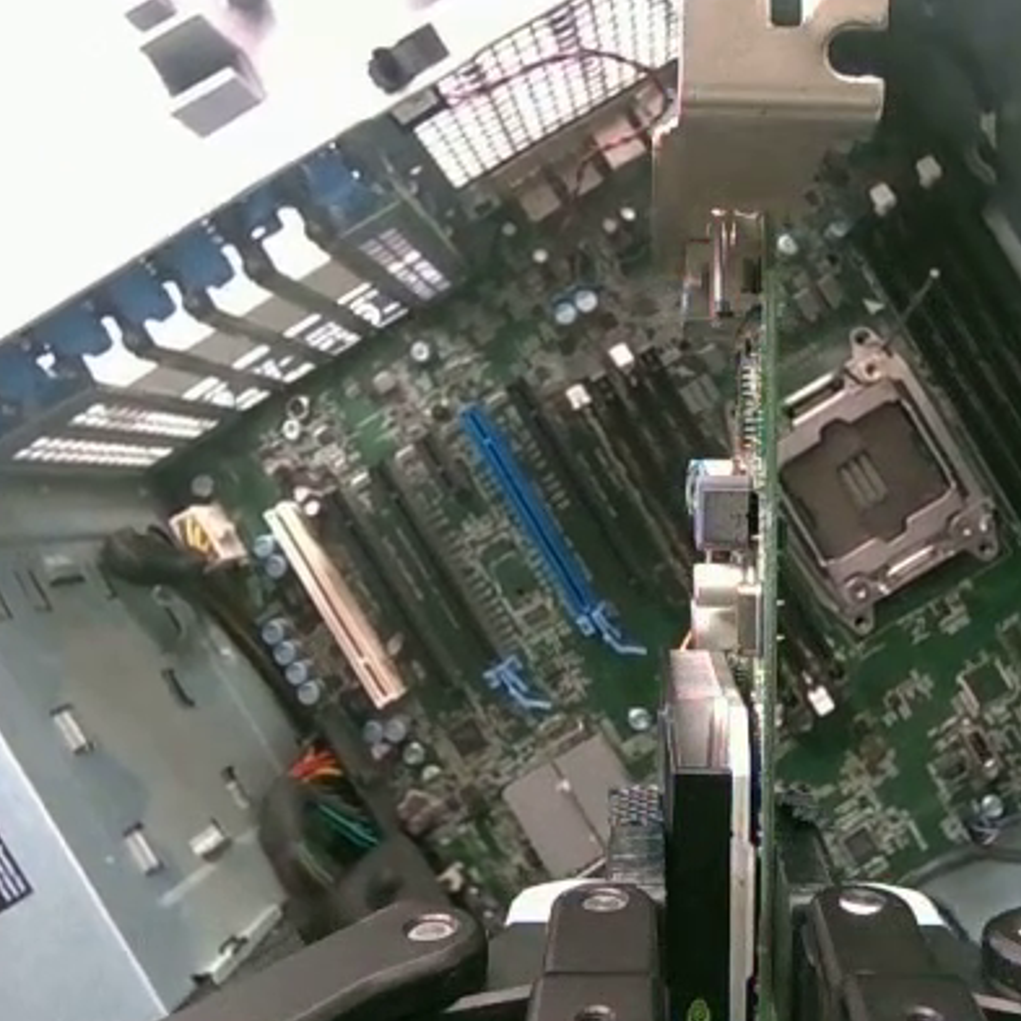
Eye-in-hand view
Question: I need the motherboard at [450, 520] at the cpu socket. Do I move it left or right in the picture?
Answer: right

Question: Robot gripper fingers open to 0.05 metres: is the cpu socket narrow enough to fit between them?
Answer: No

